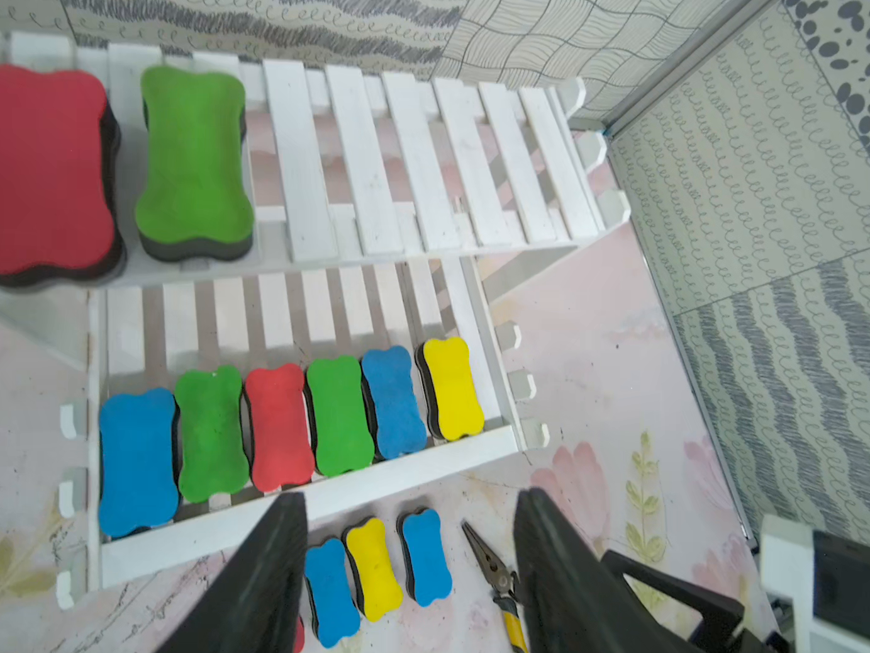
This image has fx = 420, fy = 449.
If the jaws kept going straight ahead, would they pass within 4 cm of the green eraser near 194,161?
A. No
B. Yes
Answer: A.
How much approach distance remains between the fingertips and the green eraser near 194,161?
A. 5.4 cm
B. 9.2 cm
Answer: B.
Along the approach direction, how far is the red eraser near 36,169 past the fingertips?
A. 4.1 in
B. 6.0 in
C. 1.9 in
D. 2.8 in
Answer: D.
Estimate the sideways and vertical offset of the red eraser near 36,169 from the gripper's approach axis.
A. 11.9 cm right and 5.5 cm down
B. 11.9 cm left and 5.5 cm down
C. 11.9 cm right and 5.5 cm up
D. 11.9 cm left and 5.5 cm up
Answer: D.
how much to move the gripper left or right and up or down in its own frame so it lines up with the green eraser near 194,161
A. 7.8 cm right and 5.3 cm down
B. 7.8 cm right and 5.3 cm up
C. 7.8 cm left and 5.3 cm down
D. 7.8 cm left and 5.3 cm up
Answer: D.
